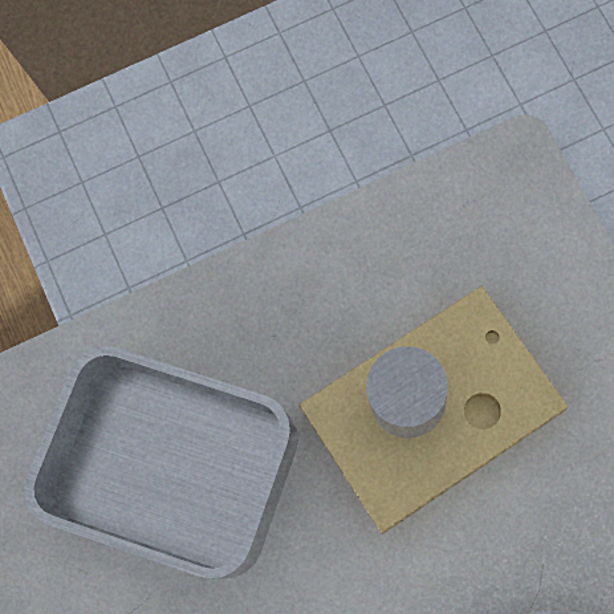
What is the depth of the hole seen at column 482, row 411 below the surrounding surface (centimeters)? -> 1cm
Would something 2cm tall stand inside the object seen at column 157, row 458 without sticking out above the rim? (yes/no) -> yes
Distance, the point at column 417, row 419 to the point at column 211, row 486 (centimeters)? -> 12cm
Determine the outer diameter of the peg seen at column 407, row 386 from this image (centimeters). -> 4cm
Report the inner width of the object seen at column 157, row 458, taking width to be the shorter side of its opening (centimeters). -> 8cm
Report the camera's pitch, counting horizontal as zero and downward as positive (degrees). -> 74°
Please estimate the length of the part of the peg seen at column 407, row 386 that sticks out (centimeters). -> 4cm
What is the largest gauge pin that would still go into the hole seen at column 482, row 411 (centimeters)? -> 2cm
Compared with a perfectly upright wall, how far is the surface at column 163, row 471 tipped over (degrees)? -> 90°
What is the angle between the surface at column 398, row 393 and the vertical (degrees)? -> 90°
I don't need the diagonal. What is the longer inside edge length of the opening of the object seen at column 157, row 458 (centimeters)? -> 11cm
